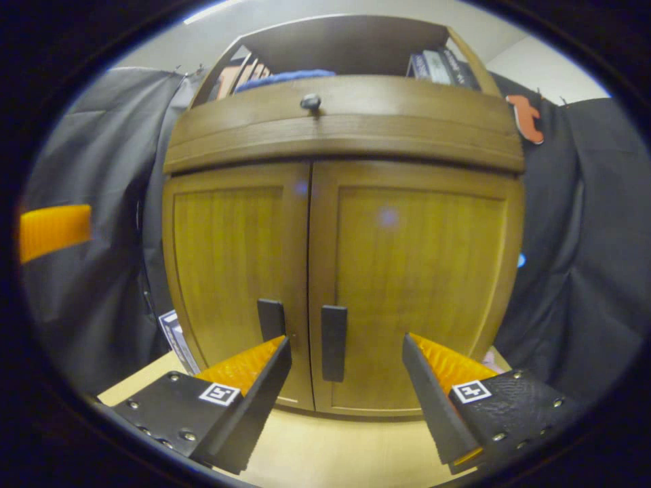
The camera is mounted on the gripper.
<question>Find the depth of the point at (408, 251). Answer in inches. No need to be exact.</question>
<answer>~9 in</answer>
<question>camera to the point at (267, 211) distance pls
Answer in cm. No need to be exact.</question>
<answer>~24 cm</answer>
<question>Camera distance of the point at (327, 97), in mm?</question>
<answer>~210 mm</answer>
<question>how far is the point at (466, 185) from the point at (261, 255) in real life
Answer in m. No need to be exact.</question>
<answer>~0.26 m</answer>
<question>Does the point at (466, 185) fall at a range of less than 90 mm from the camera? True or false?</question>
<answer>false</answer>
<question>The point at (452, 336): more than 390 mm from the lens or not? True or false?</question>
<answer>false</answer>
